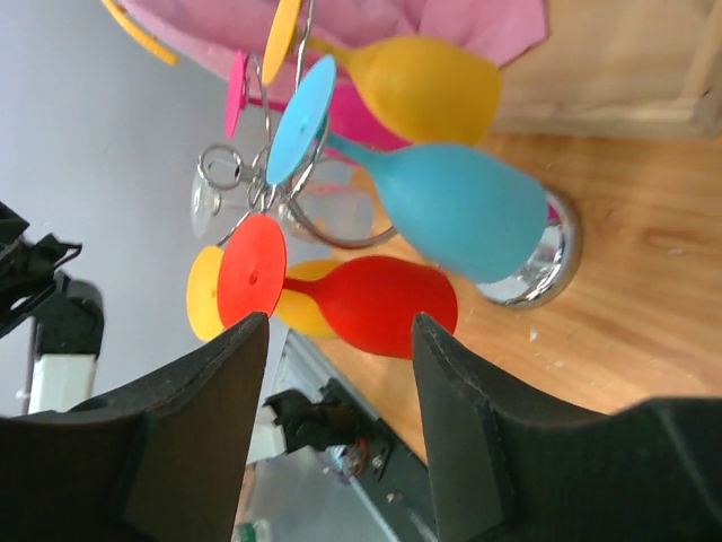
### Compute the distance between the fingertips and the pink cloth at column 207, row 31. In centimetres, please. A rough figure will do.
around 44 centimetres

